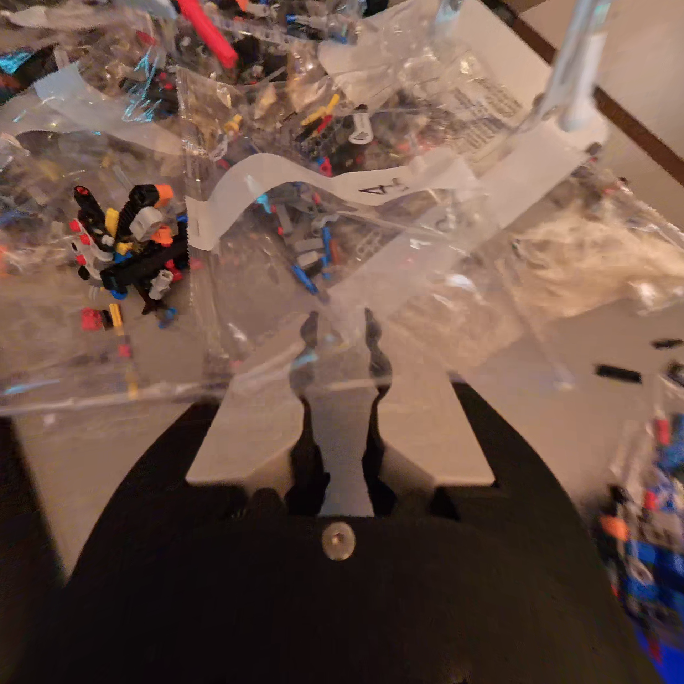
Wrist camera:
estimated depth of the spot at pixel x=383, y=377	10 cm
range the spot at pixel x=383, y=377 to the spot at pixel x=410, y=403	2 cm
distance from the spot at pixel x=11, y=21 to the spot at pixel x=570, y=469	57 cm
camera-to-spot at pixel x=399, y=404 distance	8 cm
camera depth of the spot at pixel x=11, y=21	25 cm
closer: the spot at pixel x=410, y=403 or the spot at pixel x=634, y=376	the spot at pixel x=410, y=403
the spot at pixel x=570, y=469 depth value	18 cm
